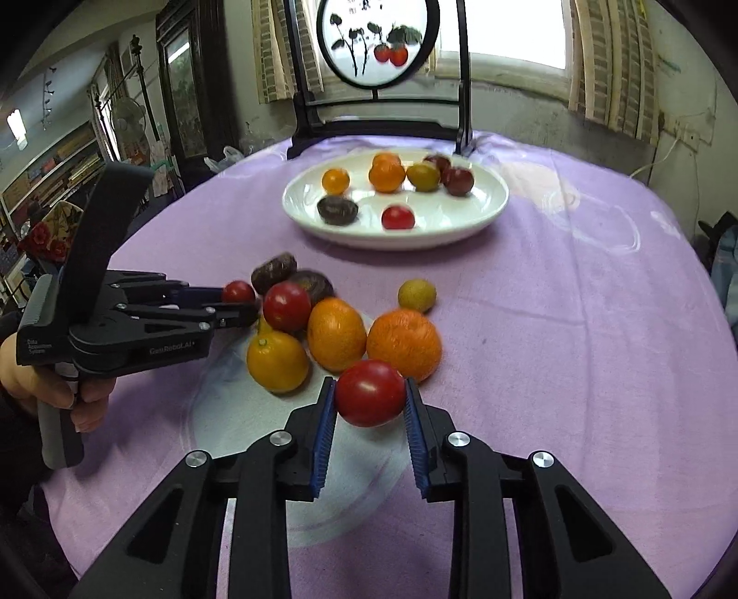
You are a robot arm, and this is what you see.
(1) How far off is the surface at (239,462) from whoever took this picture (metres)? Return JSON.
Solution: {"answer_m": 0.067}
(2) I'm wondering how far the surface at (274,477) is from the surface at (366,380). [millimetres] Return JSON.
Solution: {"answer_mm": 54}
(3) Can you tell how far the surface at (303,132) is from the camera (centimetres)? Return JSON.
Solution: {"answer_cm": 51.4}
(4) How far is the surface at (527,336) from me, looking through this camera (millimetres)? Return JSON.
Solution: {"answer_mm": 181}
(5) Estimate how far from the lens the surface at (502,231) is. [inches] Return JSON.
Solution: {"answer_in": 10.5}
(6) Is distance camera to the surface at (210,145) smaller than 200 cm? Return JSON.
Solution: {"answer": true}
